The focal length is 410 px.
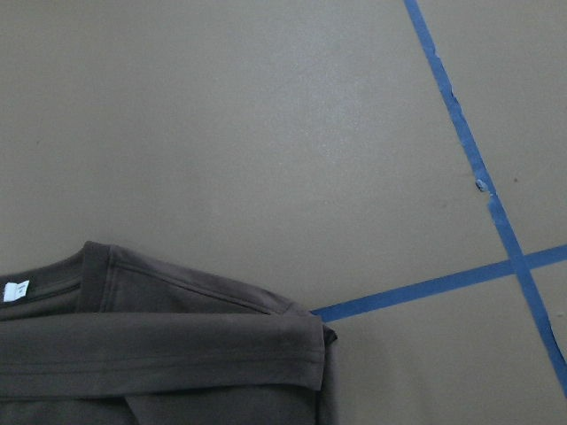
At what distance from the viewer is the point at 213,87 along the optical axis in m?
0.336

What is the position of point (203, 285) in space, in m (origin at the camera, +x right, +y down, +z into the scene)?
(-0.057, 0.052, 0.289)

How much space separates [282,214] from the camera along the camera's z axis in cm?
30.1

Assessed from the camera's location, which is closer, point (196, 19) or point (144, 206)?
point (144, 206)

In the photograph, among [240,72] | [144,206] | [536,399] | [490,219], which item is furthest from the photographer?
[240,72]

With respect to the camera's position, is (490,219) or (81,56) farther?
(81,56)

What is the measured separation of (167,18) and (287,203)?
202 mm

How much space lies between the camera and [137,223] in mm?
306

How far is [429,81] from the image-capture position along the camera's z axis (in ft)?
1.064

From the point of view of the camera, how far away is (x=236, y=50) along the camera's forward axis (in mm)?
345

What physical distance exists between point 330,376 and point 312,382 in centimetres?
1.4

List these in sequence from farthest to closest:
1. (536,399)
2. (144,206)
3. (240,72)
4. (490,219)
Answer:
(240,72) > (144,206) > (490,219) > (536,399)

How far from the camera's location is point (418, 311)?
10.80 inches

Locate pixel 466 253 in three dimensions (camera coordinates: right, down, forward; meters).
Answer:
(0.126, 0.029, 0.283)

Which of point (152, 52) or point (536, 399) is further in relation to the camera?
point (152, 52)

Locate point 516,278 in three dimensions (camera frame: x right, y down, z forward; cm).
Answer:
(15.7, 4.5, 27.6)

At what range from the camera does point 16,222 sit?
1.026ft

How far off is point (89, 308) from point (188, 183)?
0.370 ft

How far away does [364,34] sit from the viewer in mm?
341

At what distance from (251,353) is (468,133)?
0.225m

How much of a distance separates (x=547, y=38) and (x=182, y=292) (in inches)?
13.67

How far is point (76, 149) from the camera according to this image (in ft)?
1.074

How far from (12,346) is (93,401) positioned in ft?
0.235
